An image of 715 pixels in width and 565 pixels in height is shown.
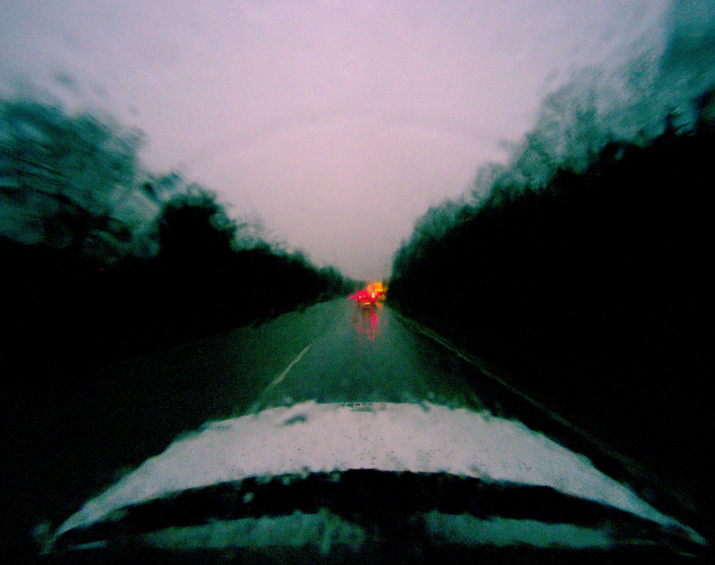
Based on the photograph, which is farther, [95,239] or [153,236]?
[153,236]

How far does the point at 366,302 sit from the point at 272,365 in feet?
63.0

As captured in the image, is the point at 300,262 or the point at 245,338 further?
the point at 300,262

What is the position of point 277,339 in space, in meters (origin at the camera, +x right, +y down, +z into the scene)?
(-2.60, 1.81, 9.41)

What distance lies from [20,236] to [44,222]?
0.86 metres

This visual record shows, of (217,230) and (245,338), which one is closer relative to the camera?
(245,338)

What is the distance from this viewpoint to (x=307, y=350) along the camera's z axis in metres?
7.80

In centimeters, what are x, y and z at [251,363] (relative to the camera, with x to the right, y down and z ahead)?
(-235, 175, 644)

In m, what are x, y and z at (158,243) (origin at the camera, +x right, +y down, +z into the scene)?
(-10.43, -1.99, 15.47)

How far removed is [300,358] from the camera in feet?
23.0

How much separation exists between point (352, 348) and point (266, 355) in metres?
2.11

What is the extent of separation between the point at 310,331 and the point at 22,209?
10.5m

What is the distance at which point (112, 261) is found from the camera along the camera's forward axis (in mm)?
13864

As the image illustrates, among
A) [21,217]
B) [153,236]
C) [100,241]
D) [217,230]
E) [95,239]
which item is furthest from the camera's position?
[217,230]

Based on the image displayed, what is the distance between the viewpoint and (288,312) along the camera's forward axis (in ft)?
74.9

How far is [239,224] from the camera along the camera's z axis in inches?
1063

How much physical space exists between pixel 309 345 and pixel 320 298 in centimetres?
3676

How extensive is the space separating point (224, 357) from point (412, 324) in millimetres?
8831

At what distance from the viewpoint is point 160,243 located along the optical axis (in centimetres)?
1540

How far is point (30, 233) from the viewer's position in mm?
9978

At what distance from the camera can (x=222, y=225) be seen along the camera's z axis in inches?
818

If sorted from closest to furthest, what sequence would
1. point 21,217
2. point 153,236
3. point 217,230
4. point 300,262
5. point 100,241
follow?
point 21,217
point 100,241
point 153,236
point 217,230
point 300,262

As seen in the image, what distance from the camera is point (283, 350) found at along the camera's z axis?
7.53 metres
